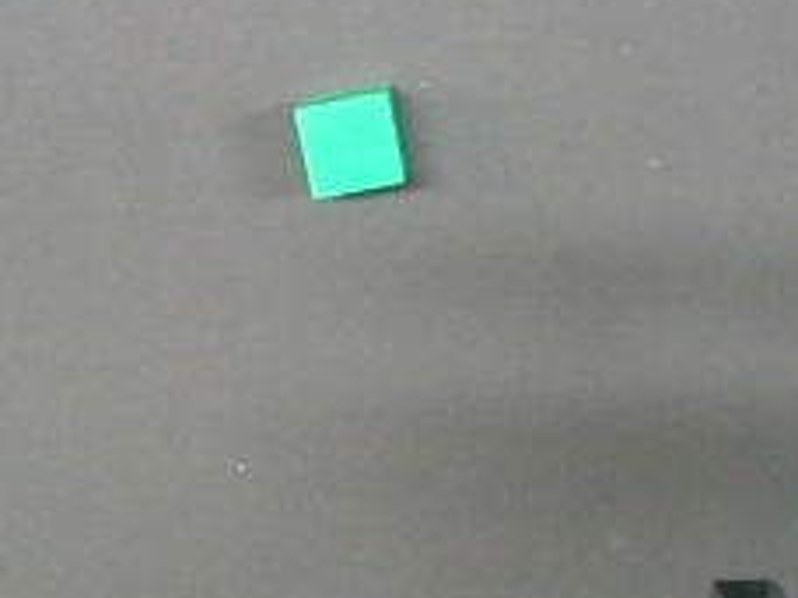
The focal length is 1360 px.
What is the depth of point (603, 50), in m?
0.536
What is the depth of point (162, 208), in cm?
55.2
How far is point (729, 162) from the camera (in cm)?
54.2
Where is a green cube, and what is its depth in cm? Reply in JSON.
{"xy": [348, 131], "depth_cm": 51.4}
